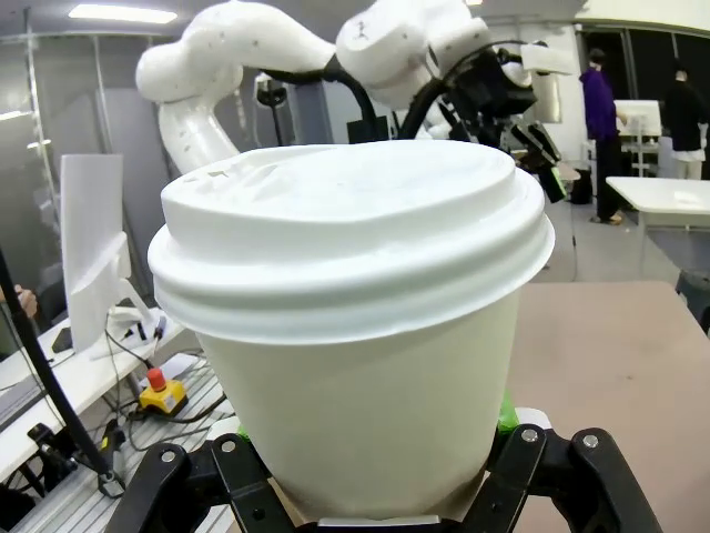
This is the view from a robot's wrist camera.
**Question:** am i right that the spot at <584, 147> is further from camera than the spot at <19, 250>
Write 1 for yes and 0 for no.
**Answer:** 1

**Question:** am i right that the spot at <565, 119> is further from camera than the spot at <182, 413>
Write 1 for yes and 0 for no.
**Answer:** 1

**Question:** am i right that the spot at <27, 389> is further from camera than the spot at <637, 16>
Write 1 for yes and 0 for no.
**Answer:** 0

